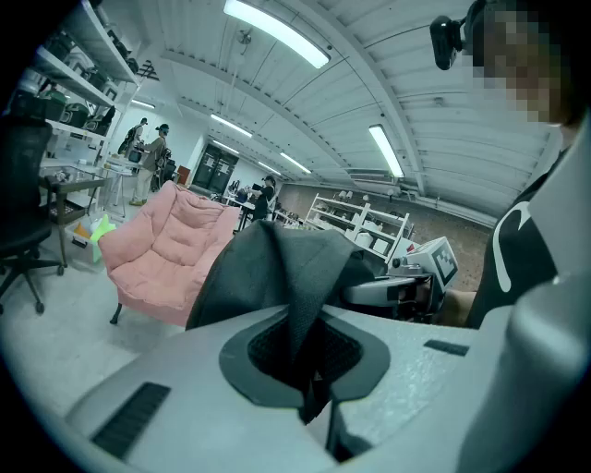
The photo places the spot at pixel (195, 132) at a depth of three hundred sixty-two centimetres.
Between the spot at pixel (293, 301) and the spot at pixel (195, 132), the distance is six hundred twenty-nine centimetres.
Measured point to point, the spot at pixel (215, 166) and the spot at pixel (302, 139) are four hundred fifteen centimetres apart.
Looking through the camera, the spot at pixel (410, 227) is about two hundred sixty-eight centimetres away.
